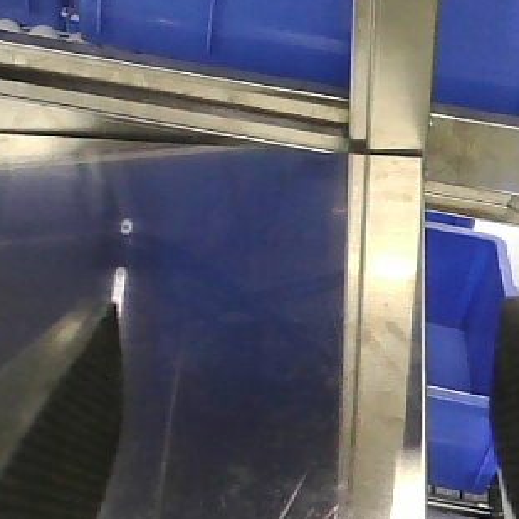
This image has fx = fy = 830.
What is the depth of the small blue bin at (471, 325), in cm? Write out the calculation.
True span ≈ 40.3 cm
Edge pixels: (471, 230), (471, 491)
Span in pixels = 491 − 230 = 261 px
Depth = focal length × true span ÷ span in pixels = 830 × 40.3 ÷ 261 = 128.2 cm
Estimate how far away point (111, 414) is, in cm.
11.7
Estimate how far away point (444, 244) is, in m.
1.345
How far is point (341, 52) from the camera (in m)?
0.749
